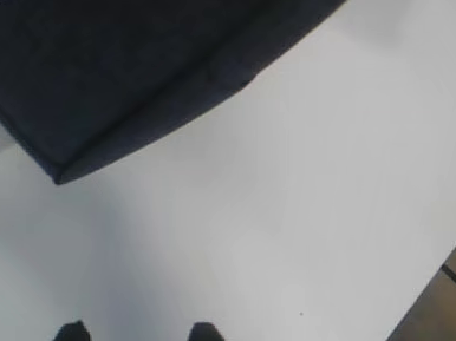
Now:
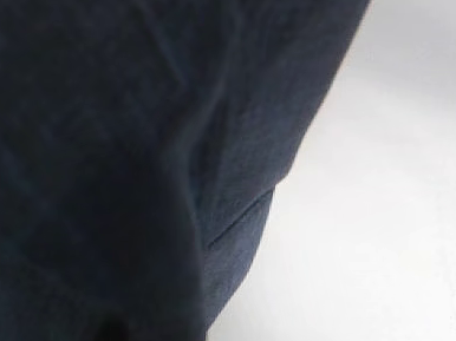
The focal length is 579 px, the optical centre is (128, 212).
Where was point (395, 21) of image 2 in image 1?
out of view
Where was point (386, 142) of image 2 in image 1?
out of view
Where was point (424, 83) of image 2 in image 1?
out of view
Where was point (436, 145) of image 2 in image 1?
out of view
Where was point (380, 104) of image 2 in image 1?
out of view
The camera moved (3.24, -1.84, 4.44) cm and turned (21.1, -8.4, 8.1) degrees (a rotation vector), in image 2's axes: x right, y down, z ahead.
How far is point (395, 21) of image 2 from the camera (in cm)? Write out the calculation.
Same point in image 1: out of view, so can't triangulate
Depth by eye ≈ 30.0 cm
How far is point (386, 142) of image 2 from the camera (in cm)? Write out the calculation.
Same point in image 1: out of view, so can't triangulate
Depth by eye ≈ 26.5 cm
